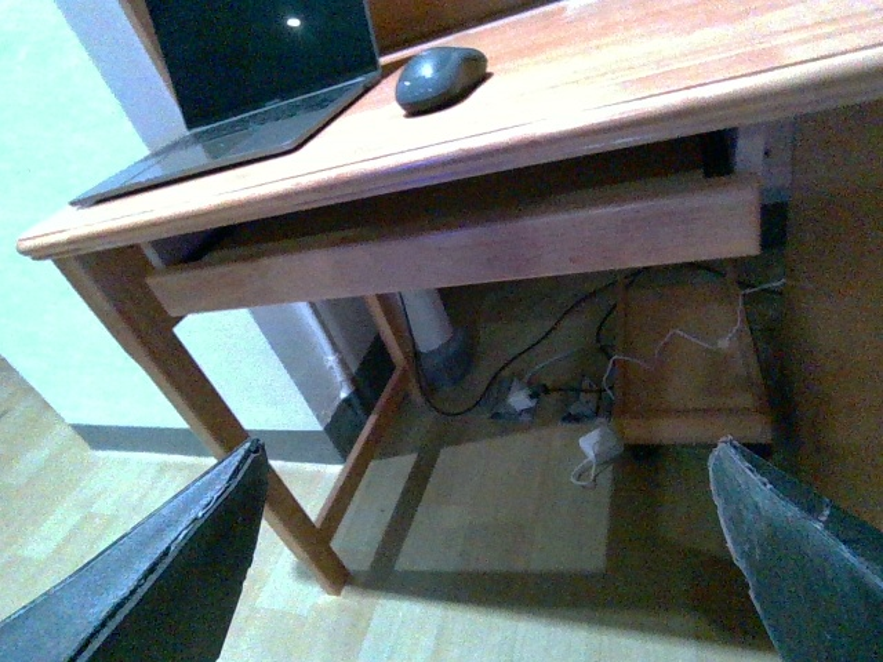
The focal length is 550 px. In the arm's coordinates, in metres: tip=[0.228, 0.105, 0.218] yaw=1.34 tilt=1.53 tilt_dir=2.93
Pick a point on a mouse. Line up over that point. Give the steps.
Mouse: pixel (439, 76)
Going straight down, the gripper lands at: (520, 546)
Gap right in the picture ≈ -0.006 m
Gap up in the picture ≈ 0.375 m
Picture right, in the arm's axes = (cos(yaw), sin(yaw)) = (cos(1.34), sin(1.34)) = (0.229, 0.973)
Picture up, in the arm's axes = (-sin(yaw), cos(yaw)) = (-0.973, 0.229)
Move = gap right × picture right + gap up × picture up = -0.006 × (0.229, 0.973) + 0.375 × (-0.973, 0.229) = (-0.366, 0.080) m
New position = tip + move = (0.228, 0.105) + (-0.366, 0.080) = (-0.138, 0.185) m
Length of the move = √((-0.366)² + 0.080²) = 0.375 m
Lined up already (within 0.02 m)? 0.375 ≥ 0.02, so no
